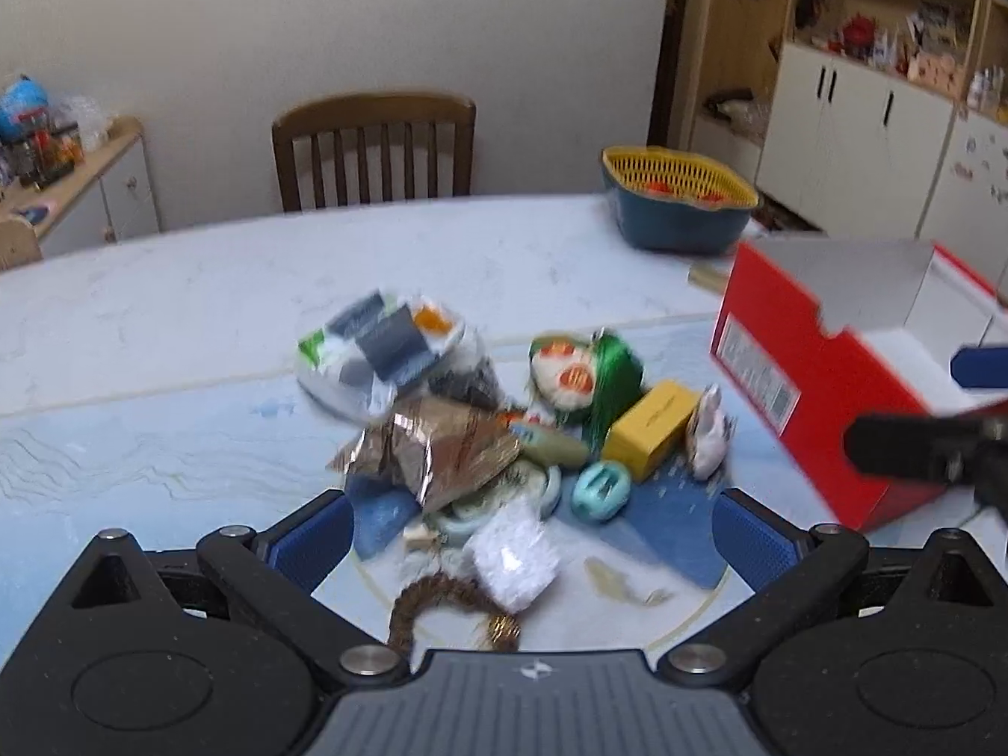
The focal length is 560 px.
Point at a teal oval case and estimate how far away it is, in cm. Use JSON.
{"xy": [601, 491], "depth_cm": 32.4}
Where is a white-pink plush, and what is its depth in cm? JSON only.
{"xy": [707, 435], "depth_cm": 33.9}
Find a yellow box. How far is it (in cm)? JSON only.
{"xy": [649, 426], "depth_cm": 34.7}
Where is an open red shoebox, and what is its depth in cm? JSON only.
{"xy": [825, 378], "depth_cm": 33.3}
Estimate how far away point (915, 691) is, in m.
0.04
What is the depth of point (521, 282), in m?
0.54
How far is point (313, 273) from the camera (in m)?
0.53
